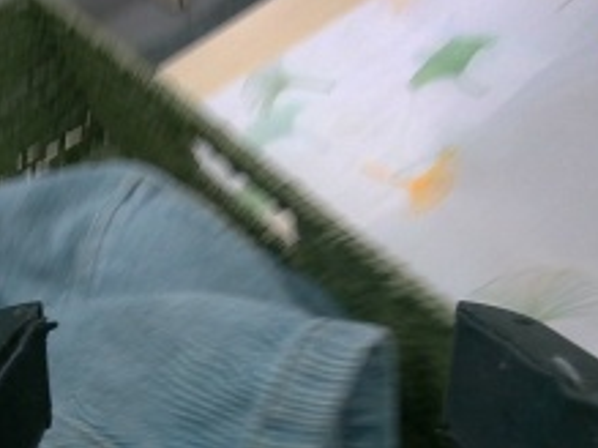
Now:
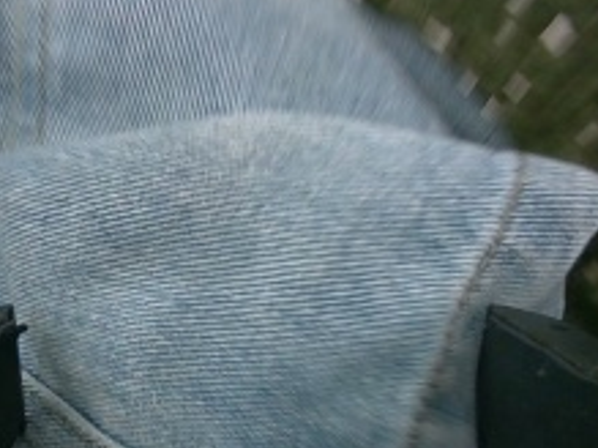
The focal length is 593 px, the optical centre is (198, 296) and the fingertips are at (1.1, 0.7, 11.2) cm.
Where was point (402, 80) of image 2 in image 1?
[283, 289]
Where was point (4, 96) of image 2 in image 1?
[68, 287]
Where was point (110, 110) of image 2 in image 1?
[123, 294]
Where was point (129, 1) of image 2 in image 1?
[141, 246]
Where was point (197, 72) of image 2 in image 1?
[168, 278]
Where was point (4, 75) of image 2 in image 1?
[71, 277]
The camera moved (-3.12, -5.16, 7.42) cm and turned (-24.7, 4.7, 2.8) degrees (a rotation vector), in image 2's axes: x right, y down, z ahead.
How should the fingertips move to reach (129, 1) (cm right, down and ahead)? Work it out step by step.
Same point in image 1: (141, 246)
Lens distortion: small
Corrected for the turn = (141, 246) rotated by (24.7, -4.7, -2.8) degrees = (69, -38)
Shift in x = 69 - 129 = -60 px
Pixels from centre = 69 - 198 = -129 px
Depth = (focal length · move right - pixels from centre · move ahead) / shift = (593 · (-3.12) - (-129) · 7.42) / (-60) = (-1850.16 - (-957.18)) / (-60) = -892.98 / (-60) = 14.9 cm
Right of the camera = (x - centre x) · depth / focal length = (129 - 198) · 14.9 / 593 = -1.7 cm
Down from the camera = (y - centre y) · depth / focal length = (1 - 296) · 14.9 / 593 = -7.4 cm
From the fingertips = (right, down, depth) - fingertips = (-1.7, -7.4, 14.9) - (1.1, 0.7, 11.2) = (-2.8, -8.1, 3.7) cm
Between the fingers? no
